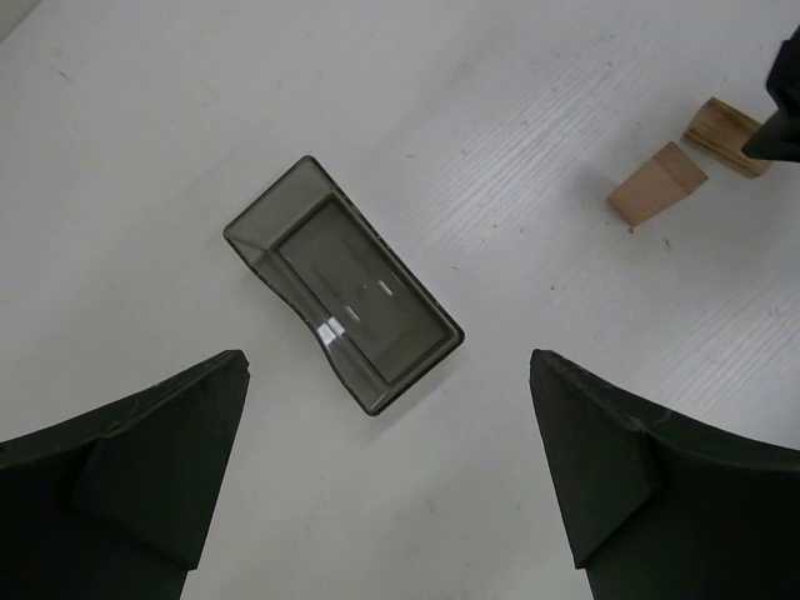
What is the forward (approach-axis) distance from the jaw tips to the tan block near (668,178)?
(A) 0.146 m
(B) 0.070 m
(A) 0.146 m
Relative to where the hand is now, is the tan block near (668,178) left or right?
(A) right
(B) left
(A) right
